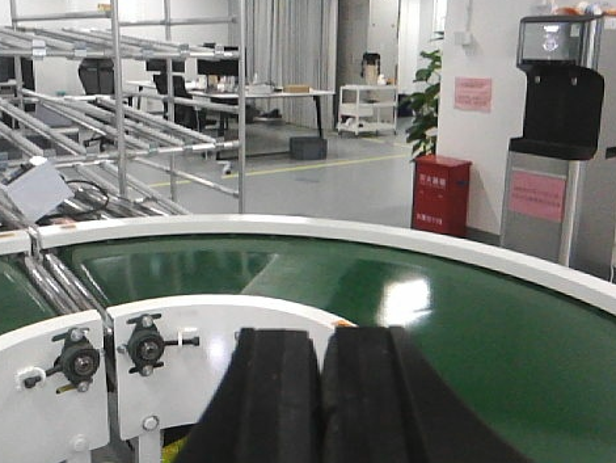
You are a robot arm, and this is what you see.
depth at the spot at (x=194, y=256):
1.46 m
farther-by the spot at (x=252, y=257) vs the spot at (x=47, y=329):
0.45 m
estimated 3D distance, the spot at (x=252, y=257) to the spot at (x=32, y=269):
0.46 m
